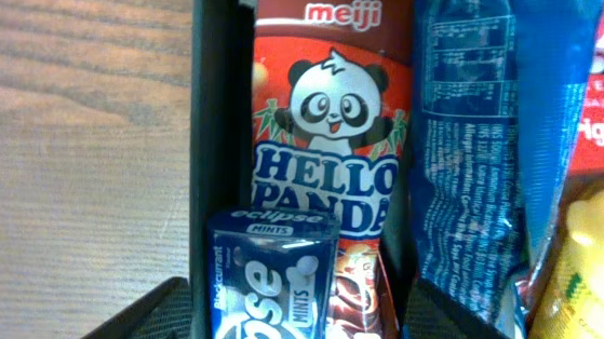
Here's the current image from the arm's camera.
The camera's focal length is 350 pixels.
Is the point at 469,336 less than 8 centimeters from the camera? Yes
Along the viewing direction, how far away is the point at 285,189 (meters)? 0.121 meters from the camera.
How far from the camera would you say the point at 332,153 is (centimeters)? The depth is 11.5 centimeters.
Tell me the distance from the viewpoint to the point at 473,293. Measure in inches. Estimated at 4.0 inches.
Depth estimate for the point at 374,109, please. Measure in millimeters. Somewhere near 111 millimeters.
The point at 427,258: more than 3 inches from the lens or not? Yes
